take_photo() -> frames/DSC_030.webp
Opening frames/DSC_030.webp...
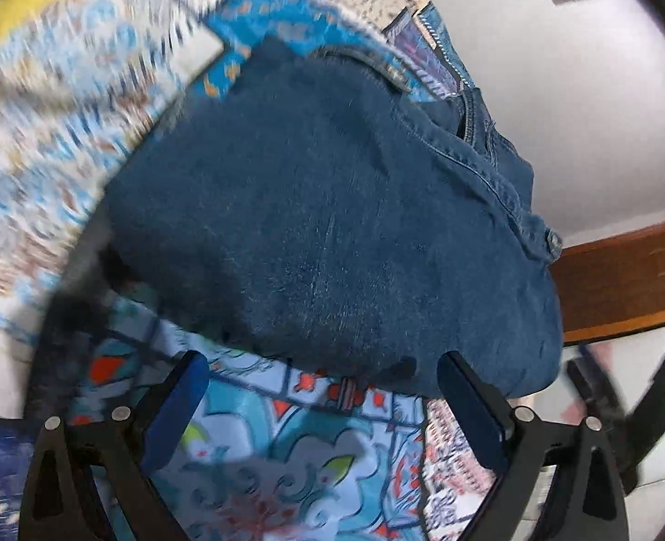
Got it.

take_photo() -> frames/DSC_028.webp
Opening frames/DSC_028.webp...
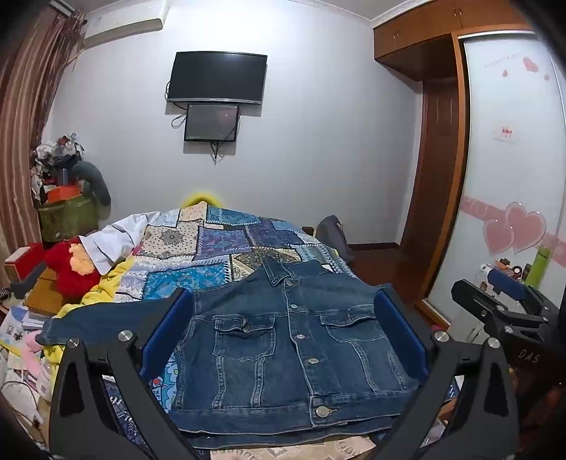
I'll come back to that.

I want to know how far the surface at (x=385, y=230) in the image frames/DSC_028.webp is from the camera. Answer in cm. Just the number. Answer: 230.5
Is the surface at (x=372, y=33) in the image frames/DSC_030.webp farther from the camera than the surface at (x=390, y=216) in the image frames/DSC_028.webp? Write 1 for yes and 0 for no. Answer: 0
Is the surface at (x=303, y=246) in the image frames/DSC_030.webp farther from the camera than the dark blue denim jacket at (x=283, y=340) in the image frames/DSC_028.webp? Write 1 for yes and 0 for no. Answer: 0
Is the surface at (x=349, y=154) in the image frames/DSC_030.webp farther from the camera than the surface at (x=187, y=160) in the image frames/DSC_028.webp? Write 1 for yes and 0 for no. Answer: 0
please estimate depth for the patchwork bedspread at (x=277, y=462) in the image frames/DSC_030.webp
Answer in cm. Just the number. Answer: 10.5
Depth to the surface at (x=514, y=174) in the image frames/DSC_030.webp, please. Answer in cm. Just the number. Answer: 30.0
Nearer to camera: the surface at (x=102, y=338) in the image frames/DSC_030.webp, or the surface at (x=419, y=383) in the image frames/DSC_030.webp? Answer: surface at (x=102, y=338) in the image frames/DSC_030.webp
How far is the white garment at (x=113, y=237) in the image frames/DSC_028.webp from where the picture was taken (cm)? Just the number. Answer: 68.3
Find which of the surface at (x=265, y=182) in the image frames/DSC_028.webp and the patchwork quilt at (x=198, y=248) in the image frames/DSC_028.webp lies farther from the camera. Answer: surface at (x=265, y=182) in the image frames/DSC_028.webp
